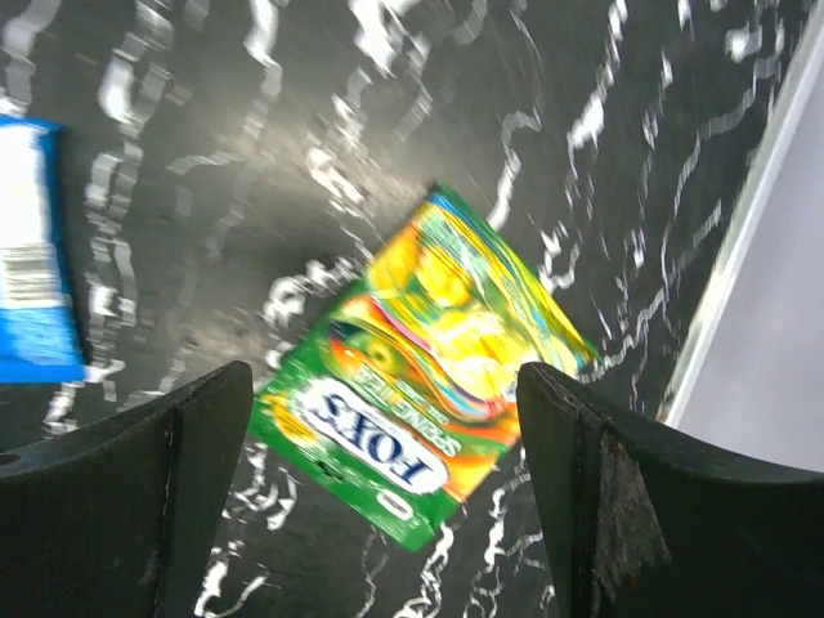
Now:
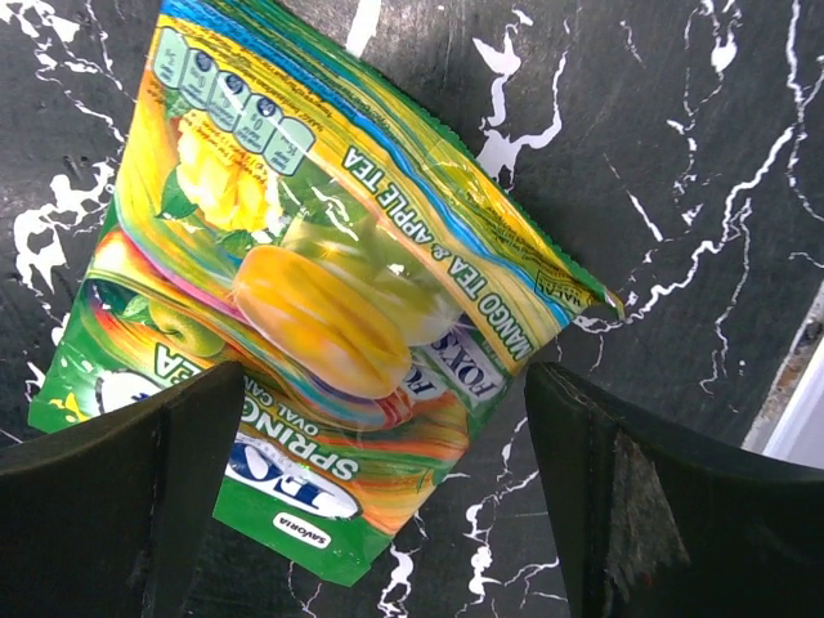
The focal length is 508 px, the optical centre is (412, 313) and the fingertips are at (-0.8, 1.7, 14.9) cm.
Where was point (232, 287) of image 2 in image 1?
[429, 331]
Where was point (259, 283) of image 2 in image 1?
[448, 330]
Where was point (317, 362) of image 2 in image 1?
[462, 376]
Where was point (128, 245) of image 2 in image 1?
[371, 304]
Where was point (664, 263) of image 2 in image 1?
[612, 350]
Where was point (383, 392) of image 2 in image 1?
[492, 395]
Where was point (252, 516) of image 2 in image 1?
[364, 494]
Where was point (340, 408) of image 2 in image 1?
[465, 405]
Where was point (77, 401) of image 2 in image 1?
[282, 397]
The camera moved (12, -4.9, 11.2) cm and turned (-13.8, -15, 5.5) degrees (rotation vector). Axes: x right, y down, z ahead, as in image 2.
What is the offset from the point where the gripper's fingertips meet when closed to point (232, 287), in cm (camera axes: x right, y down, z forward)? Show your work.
Same point in image 1: (429, 331)
Lens distortion: small
Corrected for the turn = (429, 331) rotated by (13.8, 15, -5.5) degrees = (564, 196)
Shift in x = 564 − 232 = 332 px
Pixels from centre = 564 − 412 = 152 px
Depth = (focal length × move right − pixels from centre × move ahead) / shift = (508 × 12 − 152 × 11.2) / 332 = (6096 − 1702.4) / 332 = 4393.6 / 332 = 13.2 cm
Right of the camera = (x − centre x) × depth / focal length = (232 − 412) × 13.2 / 508 = -4.7 cm
Down from the camera = (y − centre y) × depth / focal length = (287 − 313) × 13.2 / 508 = -0.7 cm
From the fingertips = (right, down, depth) − fingertips = (-4.7, -0.7, 13.2) − (-0.8, 1.7, 14.9) = (-3.9, -2.4, -1.7) cm
Would the fingertips close on that exact spot? no
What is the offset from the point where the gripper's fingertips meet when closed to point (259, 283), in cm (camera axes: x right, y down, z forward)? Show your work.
Same point in image 1: (448, 330)
Lens distortion: small
Corrected for the turn = (448, 330) rotated by (13.8, 15, -5.5) degrees = (586, 192)
Shift in x = 586 − 259 = 327 px
Pixels from centre = 586 − 412 = 174 px
Depth = (focal length × move right − pixels from centre × move ahead) / shift = (508 × 12 − 174 × 11.2) / 327 = (6096 − 1948.8) / 327 = 4147.2 / 327 = 12.7 cm
Right of the camera = (x − centre x) × depth / focal length = (259 − 412) × 12.7 / 508 = -3.8 cm
Down from the camera = (y − centre y) × depth / focal length = (283 − 313) × 12.7 / 508 = -0.8 cm
From the fingertips = (right, down, depth) − fingertips = (-3.8, -0.8, 12.7) − (-0.8, 1.7, 14.9) = (-3.0, -2.5, -2.2) cm
Would the fingertips close on that exact spot? no
